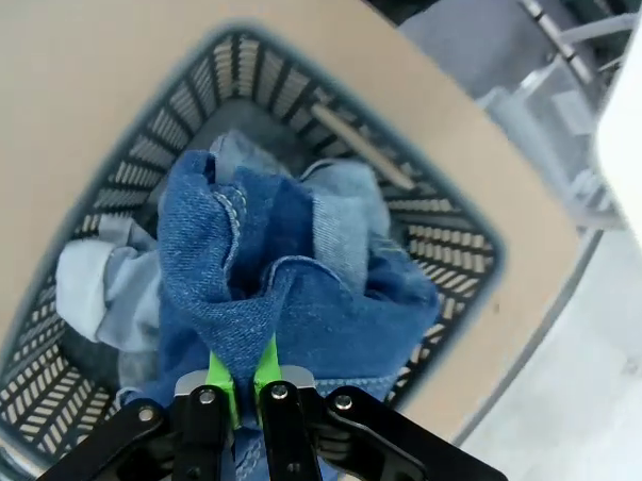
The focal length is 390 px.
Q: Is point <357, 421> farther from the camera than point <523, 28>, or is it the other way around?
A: point <523, 28>
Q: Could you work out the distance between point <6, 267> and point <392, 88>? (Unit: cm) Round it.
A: approx. 40 centimetres
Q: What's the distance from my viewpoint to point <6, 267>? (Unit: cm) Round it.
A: approx. 28 centimetres
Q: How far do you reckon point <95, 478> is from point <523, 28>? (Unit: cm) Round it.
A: approx. 160 centimetres
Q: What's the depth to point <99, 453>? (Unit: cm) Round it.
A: approx. 7 centimetres
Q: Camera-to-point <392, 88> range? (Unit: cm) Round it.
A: approx. 32 centimetres
